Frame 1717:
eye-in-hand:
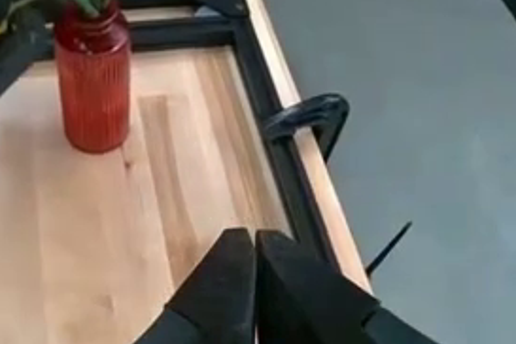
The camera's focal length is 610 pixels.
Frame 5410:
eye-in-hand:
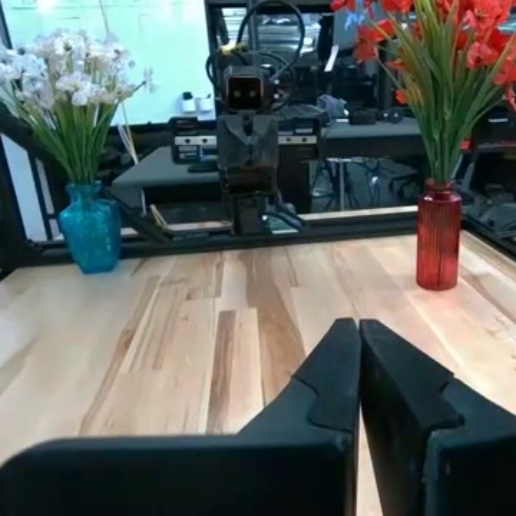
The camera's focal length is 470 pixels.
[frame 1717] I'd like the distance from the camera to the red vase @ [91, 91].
That's 426 mm.
